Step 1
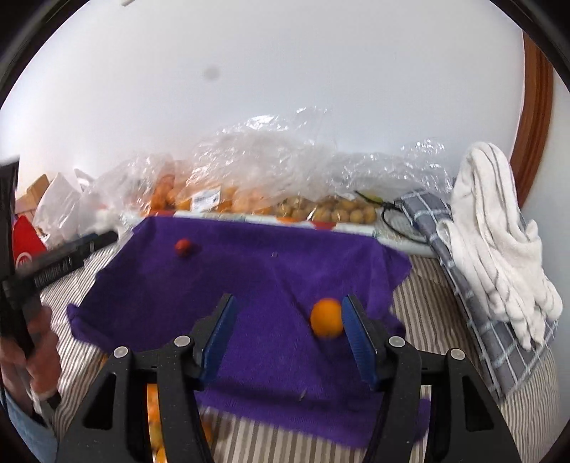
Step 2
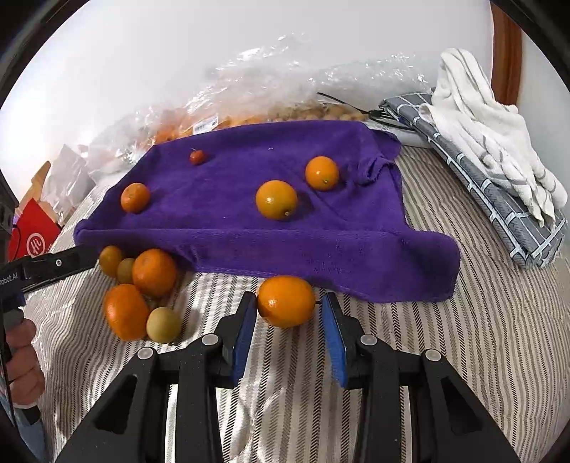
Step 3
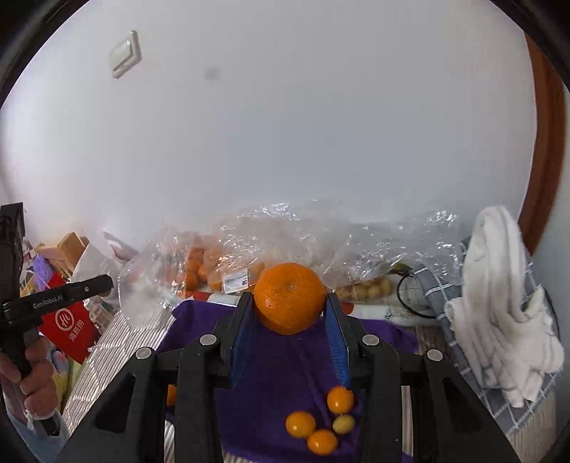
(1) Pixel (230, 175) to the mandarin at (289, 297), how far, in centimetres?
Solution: 32.0 centimeters
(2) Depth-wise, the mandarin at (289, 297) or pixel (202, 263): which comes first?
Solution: The mandarin at (289, 297)
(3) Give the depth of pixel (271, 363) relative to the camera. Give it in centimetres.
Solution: 27.3 centimeters
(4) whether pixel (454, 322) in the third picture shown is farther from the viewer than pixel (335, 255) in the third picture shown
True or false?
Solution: False
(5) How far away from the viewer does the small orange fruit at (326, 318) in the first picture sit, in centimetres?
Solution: 18.1 centimeters
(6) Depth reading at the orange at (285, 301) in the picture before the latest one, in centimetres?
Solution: 10.8 centimeters
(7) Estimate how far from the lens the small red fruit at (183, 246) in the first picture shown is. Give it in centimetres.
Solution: 27.2 centimeters
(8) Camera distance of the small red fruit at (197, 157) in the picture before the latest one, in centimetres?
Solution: 27.0 centimeters
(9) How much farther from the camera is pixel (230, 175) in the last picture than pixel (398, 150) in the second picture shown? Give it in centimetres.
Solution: 13.7 centimeters
